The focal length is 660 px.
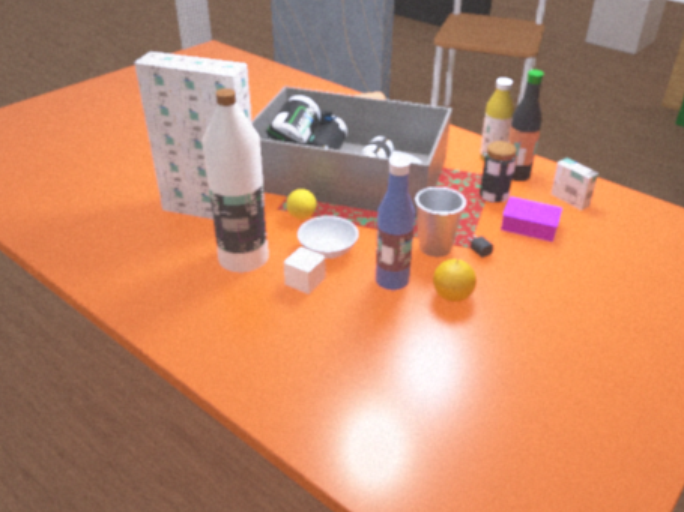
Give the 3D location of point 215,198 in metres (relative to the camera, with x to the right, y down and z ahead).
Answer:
(-0.204, -0.092, 1.076)

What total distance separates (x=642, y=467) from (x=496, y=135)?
793 mm

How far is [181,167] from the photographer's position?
4.043ft

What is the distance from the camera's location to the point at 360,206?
51.55 inches

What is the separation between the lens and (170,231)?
1251mm

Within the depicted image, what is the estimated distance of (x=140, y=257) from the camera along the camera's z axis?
1188 mm

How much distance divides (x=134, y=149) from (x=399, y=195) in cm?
75.4

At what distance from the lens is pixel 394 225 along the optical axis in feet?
3.40

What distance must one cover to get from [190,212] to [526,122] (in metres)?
0.69

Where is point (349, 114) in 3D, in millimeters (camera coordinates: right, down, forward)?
(17, -317, 1485)

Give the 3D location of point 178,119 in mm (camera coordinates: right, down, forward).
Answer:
(-287, -240, 1171)

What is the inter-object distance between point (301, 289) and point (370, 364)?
19.9 cm

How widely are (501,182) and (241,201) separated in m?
0.53

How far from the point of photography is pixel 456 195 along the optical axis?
1.17 metres

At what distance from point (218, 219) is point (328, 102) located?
0.51m

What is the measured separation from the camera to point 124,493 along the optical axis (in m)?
1.59

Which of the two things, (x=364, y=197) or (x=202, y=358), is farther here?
(x=364, y=197)

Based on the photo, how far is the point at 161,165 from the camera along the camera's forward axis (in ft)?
4.08

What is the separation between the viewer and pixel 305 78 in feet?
6.05
